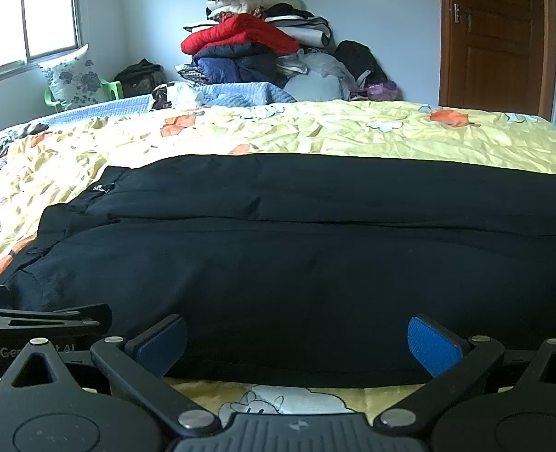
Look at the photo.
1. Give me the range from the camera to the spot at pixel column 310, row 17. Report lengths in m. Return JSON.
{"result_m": 1.936}
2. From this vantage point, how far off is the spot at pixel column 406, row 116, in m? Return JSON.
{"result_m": 0.602}
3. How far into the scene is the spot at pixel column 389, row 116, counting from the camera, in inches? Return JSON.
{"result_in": 23.9}
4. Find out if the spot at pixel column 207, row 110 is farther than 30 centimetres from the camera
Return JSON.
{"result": true}
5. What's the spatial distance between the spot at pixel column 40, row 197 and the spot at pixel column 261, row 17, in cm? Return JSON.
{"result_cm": 186.7}
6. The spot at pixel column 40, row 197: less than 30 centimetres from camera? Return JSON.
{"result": false}
